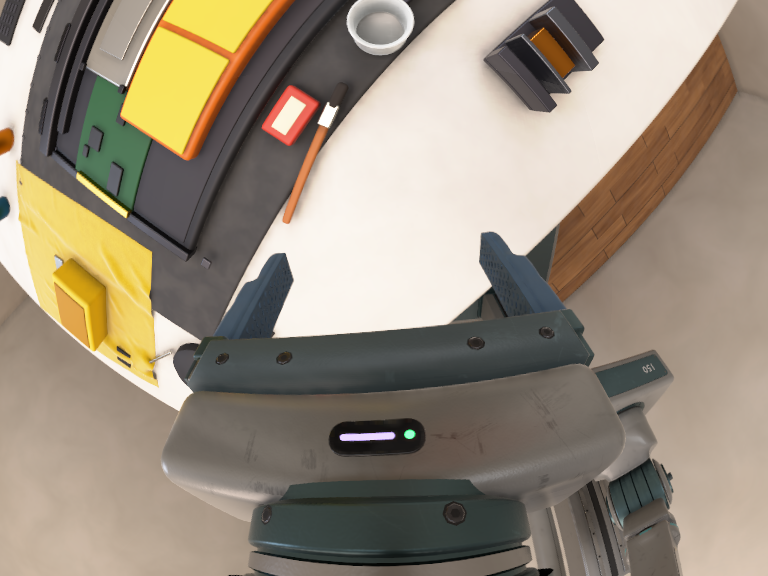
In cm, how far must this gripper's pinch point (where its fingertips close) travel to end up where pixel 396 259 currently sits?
26.3

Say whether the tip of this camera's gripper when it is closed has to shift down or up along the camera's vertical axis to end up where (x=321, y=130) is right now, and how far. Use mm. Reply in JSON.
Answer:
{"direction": "up", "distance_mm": 167}

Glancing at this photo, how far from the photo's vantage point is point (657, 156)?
0.911 metres

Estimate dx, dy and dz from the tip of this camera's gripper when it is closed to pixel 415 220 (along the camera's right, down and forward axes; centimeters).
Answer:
(4.4, -7.5, 22.7)

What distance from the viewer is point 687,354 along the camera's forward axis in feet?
2.268

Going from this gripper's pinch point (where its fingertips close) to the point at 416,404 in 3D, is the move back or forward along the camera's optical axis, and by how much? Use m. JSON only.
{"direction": "back", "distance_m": 0.106}

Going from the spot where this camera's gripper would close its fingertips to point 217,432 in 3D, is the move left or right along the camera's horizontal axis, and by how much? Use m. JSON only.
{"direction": "left", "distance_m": 0.038}

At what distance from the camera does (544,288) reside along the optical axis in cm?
10.5

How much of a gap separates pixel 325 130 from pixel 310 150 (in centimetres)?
3.1

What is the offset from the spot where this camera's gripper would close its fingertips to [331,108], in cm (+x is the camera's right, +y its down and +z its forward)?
(-5.9, -18.4, 11.7)

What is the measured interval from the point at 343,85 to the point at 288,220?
18.7 centimetres

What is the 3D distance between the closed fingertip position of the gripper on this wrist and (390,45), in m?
0.226

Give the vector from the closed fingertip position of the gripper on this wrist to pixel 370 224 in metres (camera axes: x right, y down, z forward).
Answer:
(-0.018, -0.069, 0.230)

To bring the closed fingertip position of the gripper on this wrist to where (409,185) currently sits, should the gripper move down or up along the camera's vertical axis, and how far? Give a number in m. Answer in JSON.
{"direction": "up", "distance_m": 0.116}

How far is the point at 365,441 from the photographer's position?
51mm

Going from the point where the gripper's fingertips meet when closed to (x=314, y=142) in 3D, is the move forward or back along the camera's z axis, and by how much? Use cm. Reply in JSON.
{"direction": "forward", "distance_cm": 14.7}

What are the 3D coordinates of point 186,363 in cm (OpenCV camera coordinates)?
(-42.7, 16.3, 51.2)

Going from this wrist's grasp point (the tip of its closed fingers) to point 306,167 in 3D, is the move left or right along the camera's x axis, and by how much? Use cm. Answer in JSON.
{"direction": "left", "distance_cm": 9.5}

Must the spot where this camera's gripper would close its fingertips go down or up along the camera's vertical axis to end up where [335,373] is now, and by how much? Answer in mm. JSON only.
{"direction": "down", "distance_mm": 39}
